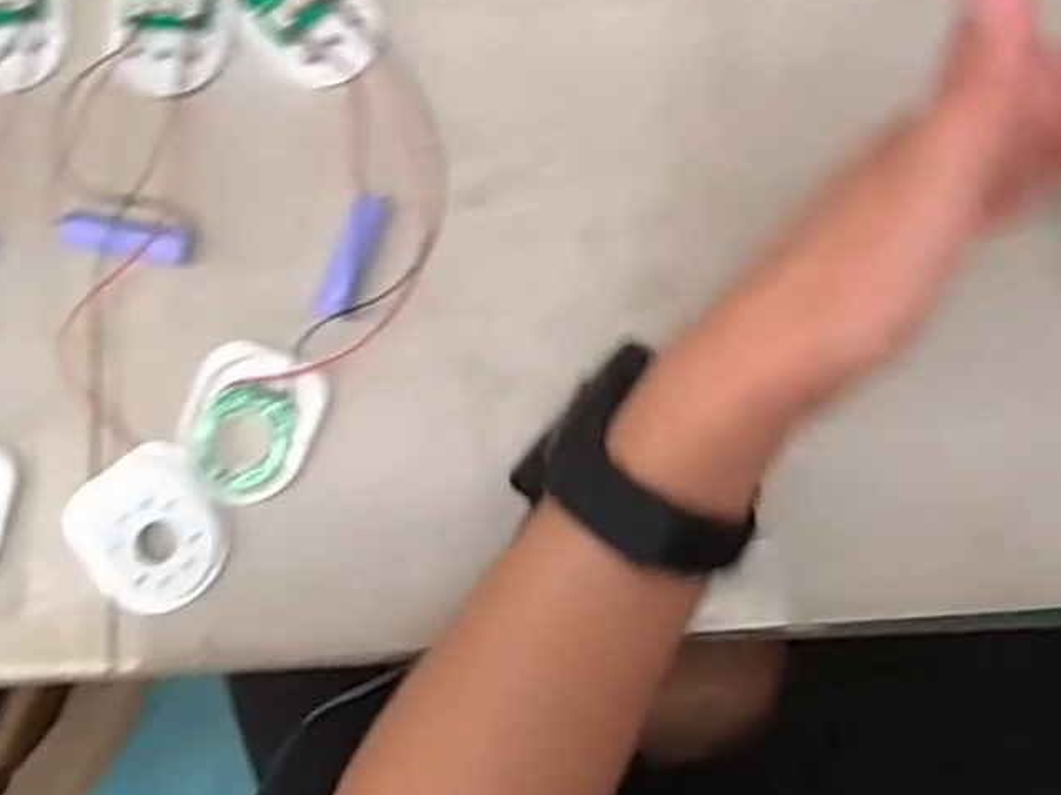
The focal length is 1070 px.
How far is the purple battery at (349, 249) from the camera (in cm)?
41.1
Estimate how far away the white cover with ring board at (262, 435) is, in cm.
39.9
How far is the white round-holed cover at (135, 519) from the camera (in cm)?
38.8
